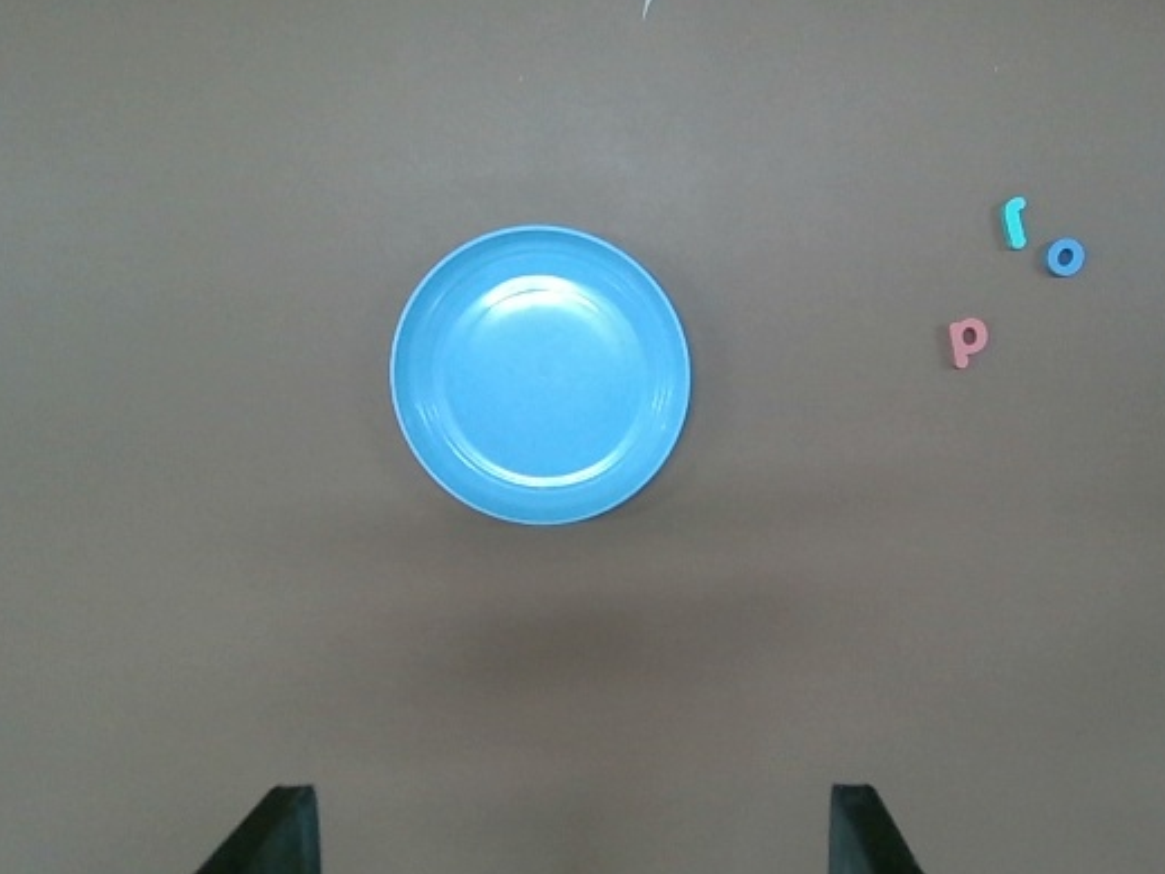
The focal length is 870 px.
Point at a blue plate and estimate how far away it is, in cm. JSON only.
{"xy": [538, 352], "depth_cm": 59.1}
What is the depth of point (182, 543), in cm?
61.6
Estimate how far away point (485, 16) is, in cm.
55.4
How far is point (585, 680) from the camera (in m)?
0.641
